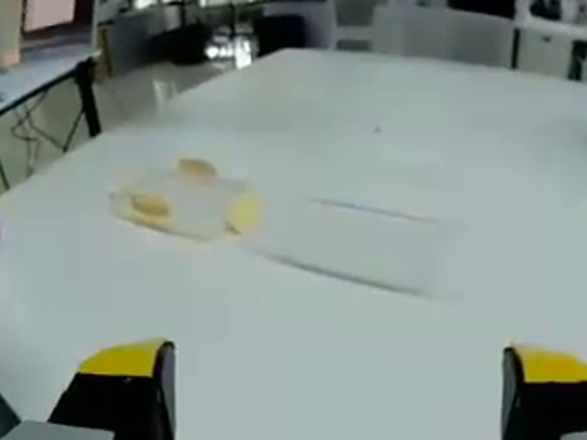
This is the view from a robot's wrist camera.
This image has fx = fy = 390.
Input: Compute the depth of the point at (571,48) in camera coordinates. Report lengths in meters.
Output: About 2.113 meters.
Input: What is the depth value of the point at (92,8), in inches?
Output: About 23.6 inches.
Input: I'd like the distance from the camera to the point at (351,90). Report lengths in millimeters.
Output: About 782 millimeters.
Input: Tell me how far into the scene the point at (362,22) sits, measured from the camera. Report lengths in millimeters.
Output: About 2270 millimeters.
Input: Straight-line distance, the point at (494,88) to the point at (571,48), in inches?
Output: About 89.6 inches.
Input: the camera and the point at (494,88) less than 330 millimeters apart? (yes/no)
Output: No.
